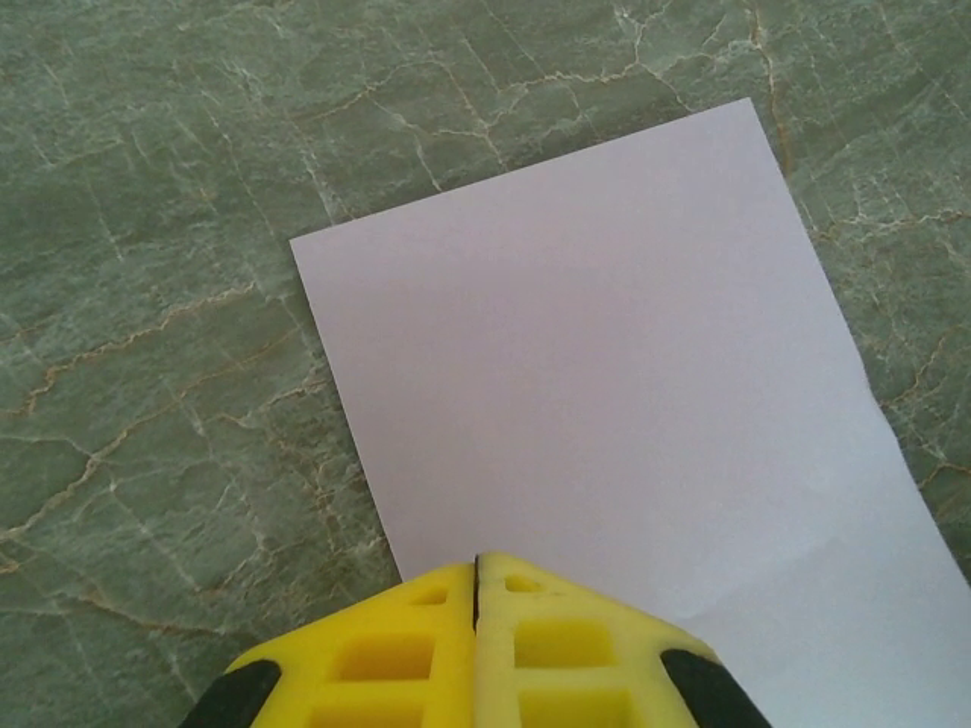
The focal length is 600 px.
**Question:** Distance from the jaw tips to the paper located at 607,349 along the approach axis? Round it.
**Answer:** Around 4 cm to go.

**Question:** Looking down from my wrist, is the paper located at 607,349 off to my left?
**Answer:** Nope.

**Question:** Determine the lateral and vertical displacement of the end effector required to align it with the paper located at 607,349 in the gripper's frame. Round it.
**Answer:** Move the gripper 2 cm right and 2 cm up.

